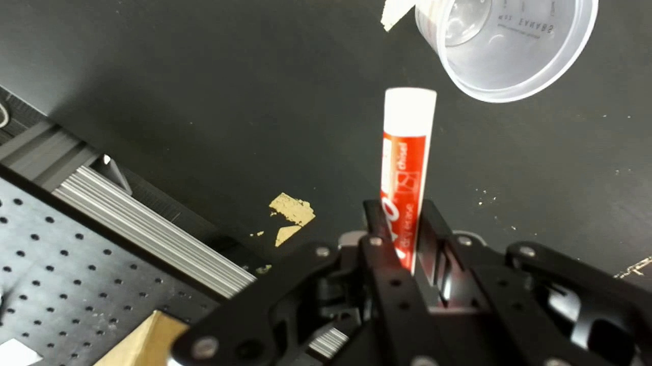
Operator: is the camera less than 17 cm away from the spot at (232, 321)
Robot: Yes.
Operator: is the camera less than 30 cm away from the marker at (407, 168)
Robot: Yes.
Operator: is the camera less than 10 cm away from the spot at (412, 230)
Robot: No.
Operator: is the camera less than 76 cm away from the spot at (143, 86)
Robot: Yes.
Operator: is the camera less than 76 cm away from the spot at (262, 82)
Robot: Yes.
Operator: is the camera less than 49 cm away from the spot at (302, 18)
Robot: Yes.
